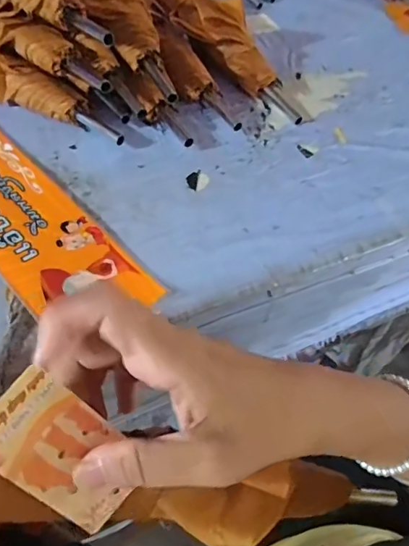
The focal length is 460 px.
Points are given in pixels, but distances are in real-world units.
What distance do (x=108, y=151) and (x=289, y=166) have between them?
0.16 m

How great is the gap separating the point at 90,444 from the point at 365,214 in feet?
0.92

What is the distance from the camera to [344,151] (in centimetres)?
41.9

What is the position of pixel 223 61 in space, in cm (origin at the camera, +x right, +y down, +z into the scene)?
(1.9, -21.2, 46.2)

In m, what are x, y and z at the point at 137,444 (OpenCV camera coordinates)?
(-0.027, 0.069, 0.186)

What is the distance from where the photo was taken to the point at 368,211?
14.89 inches

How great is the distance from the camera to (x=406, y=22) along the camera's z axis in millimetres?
576

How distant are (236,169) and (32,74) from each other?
201 mm

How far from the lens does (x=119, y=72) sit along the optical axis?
412 millimetres

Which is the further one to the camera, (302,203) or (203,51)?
(203,51)

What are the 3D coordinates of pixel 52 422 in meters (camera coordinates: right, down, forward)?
(-0.063, 0.062, 0.192)

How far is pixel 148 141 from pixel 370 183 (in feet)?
0.65

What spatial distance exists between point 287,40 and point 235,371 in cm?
46.3

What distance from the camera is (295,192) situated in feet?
1.25

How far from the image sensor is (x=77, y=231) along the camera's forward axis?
0.34m

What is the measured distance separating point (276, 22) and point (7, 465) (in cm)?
56.5

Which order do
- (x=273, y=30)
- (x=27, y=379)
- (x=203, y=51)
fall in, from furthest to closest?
(x=273, y=30), (x=203, y=51), (x=27, y=379)

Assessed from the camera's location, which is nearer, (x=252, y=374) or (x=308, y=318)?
(x=252, y=374)

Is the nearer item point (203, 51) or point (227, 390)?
point (227, 390)

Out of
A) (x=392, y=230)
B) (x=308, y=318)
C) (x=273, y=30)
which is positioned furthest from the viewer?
(x=273, y=30)

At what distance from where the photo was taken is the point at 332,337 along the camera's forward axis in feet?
1.46

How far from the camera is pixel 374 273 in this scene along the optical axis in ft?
1.26

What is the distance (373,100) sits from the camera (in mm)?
473
